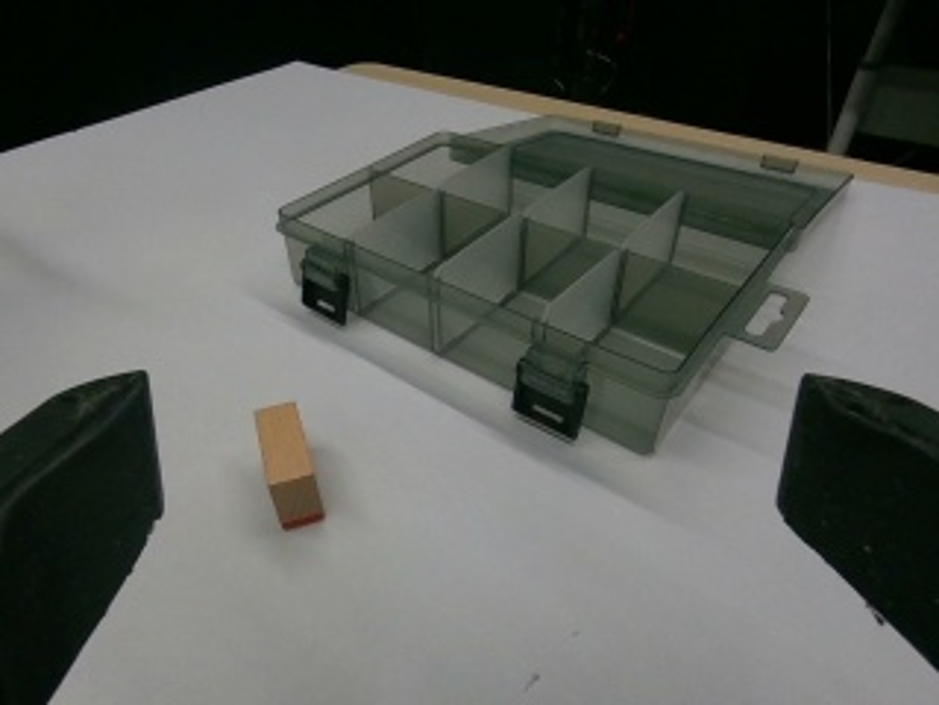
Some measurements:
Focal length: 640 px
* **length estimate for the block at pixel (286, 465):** 4 centimetres
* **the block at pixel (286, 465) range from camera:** 20 centimetres
